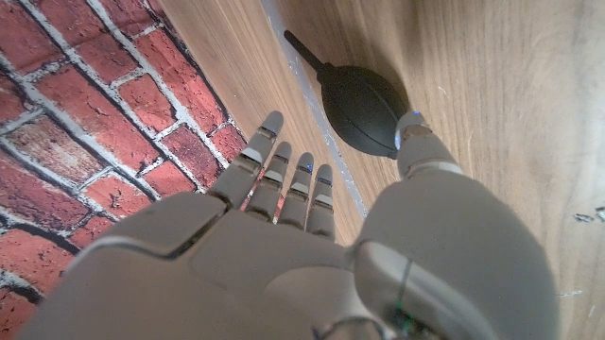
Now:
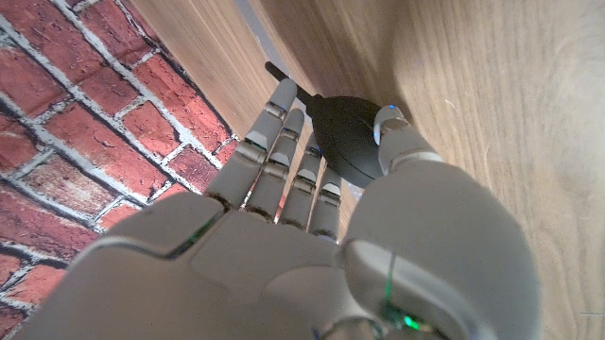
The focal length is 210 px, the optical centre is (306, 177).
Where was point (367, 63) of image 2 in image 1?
[372, 49]
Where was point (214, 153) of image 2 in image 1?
[209, 135]
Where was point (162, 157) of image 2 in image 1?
[156, 132]
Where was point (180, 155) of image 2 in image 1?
[174, 132]
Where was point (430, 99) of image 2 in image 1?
[425, 86]
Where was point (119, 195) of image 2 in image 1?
[108, 165]
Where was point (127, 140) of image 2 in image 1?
[121, 110]
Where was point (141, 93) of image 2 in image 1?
[140, 65]
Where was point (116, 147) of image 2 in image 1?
[110, 116]
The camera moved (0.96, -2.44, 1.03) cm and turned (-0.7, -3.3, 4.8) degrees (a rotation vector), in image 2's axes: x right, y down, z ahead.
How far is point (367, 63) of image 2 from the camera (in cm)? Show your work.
Same point in image 1: (372, 49)
Lens distortion: small, but non-square pixels can throw off triangulation
Estimated depth ≈ 15.3 cm
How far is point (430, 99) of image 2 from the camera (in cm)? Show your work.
Same point in image 1: (425, 86)
Lens distortion: small, but non-square pixels can throw off triangulation
Estimated depth ≈ 14.1 cm
